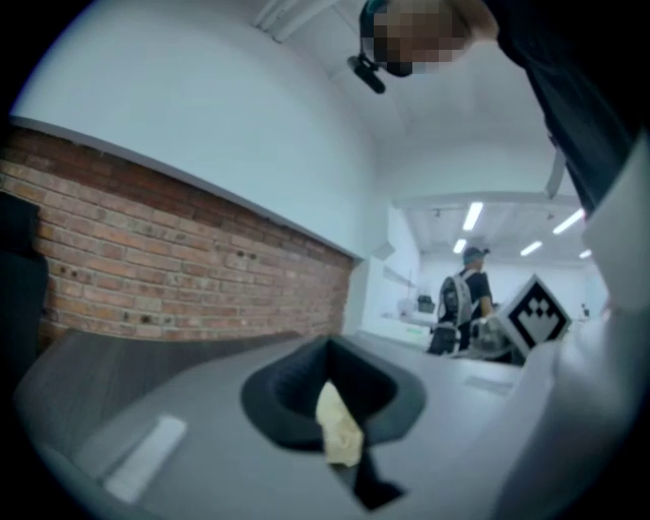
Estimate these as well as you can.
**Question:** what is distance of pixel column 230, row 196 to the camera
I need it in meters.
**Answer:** 0.563 meters.

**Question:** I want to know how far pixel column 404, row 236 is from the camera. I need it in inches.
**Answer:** 118.6 inches.

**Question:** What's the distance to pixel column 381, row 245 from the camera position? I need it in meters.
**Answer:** 1.402 meters.

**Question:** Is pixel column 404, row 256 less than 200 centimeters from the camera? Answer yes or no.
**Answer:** No.

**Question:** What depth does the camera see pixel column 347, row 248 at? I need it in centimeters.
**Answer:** 121.4 centimeters.

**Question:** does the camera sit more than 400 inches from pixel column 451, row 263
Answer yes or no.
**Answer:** No.

